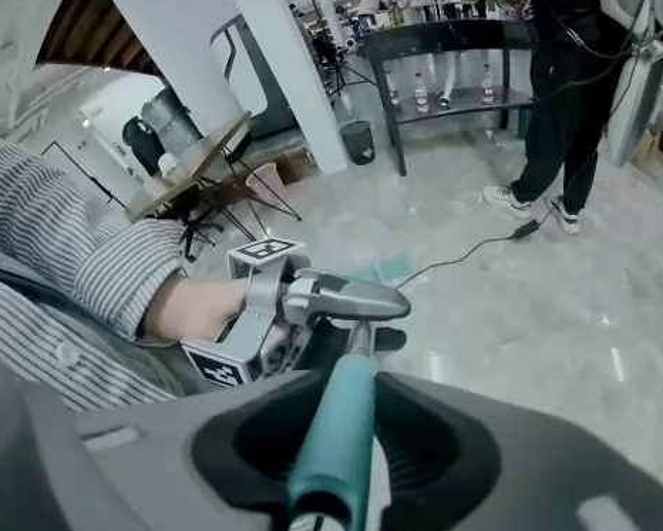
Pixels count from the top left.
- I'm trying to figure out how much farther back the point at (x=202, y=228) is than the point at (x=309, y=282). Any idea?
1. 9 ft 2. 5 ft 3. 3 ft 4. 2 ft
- 2
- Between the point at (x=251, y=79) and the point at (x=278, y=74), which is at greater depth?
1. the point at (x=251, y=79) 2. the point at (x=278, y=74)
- 1
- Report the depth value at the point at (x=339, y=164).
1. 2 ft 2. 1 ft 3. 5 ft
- 3
